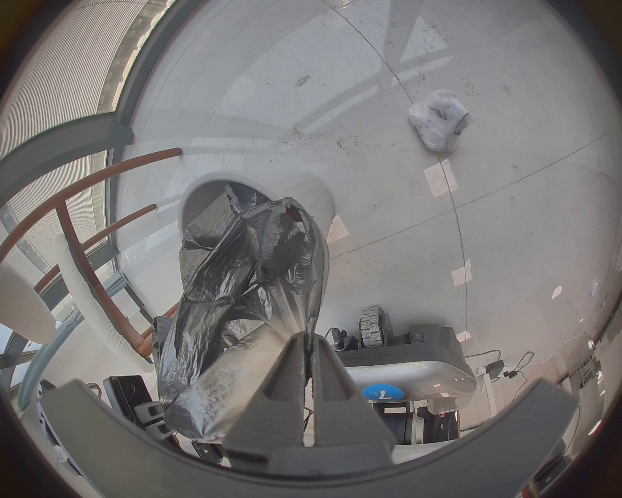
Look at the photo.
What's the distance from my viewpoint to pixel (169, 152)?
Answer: About 35.6 centimetres.
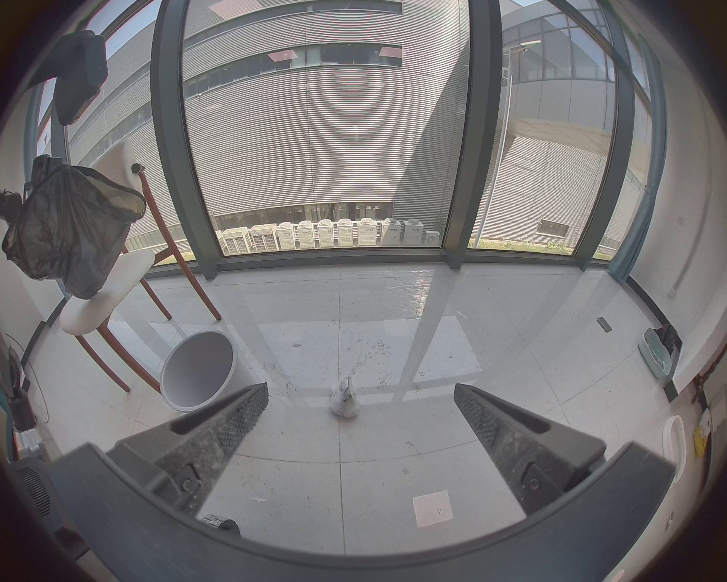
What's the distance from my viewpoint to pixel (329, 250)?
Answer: About 111.0 centimetres.
